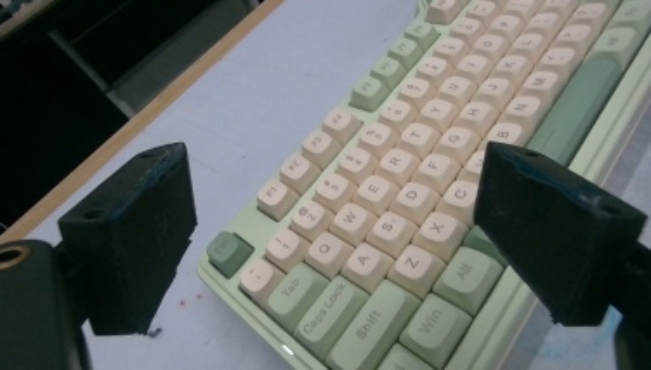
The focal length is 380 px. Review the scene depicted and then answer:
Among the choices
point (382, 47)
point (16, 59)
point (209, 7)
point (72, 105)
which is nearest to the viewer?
point (382, 47)

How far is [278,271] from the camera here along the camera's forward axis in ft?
0.571

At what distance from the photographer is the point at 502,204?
0.094 meters

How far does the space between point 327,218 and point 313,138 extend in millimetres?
52

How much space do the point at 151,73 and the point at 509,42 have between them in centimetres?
163.0

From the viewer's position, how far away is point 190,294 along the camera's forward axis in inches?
8.94

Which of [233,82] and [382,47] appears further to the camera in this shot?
[233,82]

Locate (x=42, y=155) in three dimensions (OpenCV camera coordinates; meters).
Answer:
(-1.140, -0.119, 1.480)

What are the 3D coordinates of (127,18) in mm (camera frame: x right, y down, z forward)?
(-768, -646, 1441)

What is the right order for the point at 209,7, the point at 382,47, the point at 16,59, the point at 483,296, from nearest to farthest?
the point at 483,296 → the point at 382,47 → the point at 16,59 → the point at 209,7

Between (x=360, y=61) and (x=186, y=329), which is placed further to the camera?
(x=360, y=61)

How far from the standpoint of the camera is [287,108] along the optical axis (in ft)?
1.037

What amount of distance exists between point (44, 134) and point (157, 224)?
174.6cm

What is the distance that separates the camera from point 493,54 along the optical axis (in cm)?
21.2

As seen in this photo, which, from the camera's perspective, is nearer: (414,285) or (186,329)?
(414,285)

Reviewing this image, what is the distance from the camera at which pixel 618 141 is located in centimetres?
16.6

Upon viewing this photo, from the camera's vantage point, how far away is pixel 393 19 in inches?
13.38

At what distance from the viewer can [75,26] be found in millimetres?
1327

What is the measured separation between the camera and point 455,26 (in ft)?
0.764

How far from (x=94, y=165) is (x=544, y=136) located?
1.416ft

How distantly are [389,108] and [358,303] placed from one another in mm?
108

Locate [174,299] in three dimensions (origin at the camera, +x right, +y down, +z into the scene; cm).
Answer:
(-9.3, 7.1, 22.9)

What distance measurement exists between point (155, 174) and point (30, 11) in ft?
4.111
